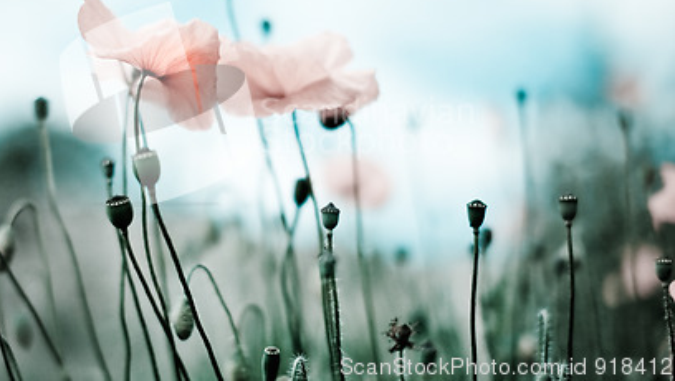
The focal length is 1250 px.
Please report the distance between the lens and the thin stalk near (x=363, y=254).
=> ~60.3 cm
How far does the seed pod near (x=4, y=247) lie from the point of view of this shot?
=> ~56.4 cm
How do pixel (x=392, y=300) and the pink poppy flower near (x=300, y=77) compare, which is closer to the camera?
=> The pink poppy flower near (x=300, y=77)
